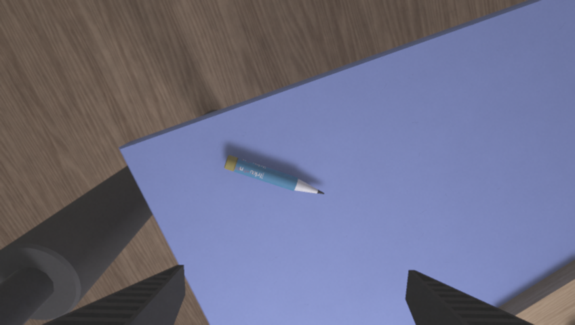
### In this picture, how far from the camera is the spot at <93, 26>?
Close to 113.1cm.

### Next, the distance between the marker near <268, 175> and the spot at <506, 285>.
Roughly 29.1cm.

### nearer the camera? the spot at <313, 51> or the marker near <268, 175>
The marker near <268, 175> is the nearer one.

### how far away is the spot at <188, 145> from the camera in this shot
About 30.5cm from the camera.

